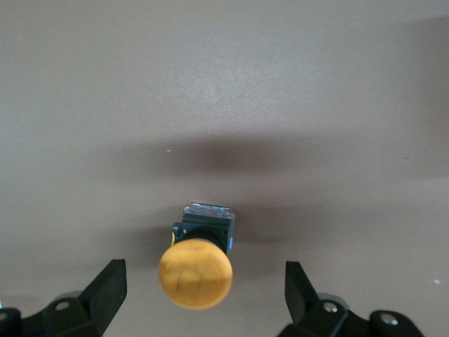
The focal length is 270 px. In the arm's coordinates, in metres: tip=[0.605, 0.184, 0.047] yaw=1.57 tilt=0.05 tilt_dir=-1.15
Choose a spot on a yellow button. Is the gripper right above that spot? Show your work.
Yellow button: at (195, 269)
Going straight down, the gripper lands at: (208, 268)
Offset right in the picture ≈ -0.003 m
Offset up in the picture ≈ 0.013 m
Picture right, in the arm's axes = (cos(yaw), sin(yaw)) = (cos(1.57), sin(1.57)) = (0.001, 1.000)
Picture up, in the arm's axes = (-sin(yaw), cos(yaw)) = (-1.000, 0.001)
Move = offset right · picture right + offset up · picture up = -0.003 · (0.001, 1.000) + 0.013 · (-1.000, 0.001) = (-0.013, -0.003) m
New position = tip + move = (0.605, 0.184) + (-0.013, -0.003) = (0.592, 0.181) m
Distance to move = √((-0.013)² + (-0.003)²) = 0.013 m
Lined up (within 0.02 m)? 0.013 < 0.02, so yes
